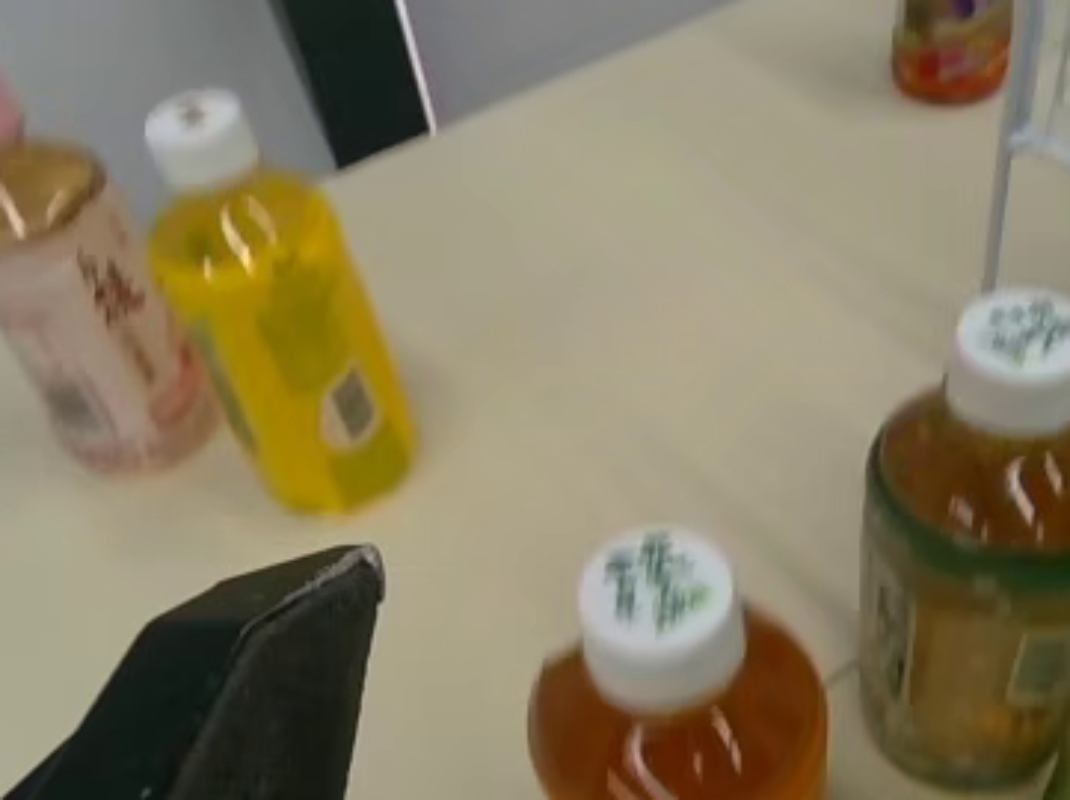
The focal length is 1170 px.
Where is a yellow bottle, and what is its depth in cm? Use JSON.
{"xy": [253, 268], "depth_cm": 36.2}
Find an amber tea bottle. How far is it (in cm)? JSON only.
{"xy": [997, 481], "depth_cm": 25.9}
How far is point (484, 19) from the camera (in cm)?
79.9
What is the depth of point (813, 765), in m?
0.237
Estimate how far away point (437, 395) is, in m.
0.482
